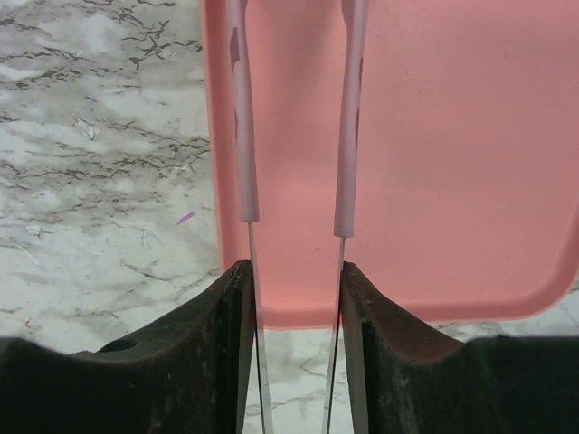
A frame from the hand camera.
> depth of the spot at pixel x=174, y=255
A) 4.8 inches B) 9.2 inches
B) 9.2 inches
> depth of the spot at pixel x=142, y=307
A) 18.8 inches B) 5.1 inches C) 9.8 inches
C) 9.8 inches
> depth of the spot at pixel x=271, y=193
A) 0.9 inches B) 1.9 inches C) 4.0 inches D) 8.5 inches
D) 8.5 inches
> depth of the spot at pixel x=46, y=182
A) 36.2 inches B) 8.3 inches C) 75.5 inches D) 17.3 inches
B) 8.3 inches
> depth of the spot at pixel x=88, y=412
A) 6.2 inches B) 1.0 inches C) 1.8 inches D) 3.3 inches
C) 1.8 inches
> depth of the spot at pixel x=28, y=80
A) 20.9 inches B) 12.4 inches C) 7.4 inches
C) 7.4 inches
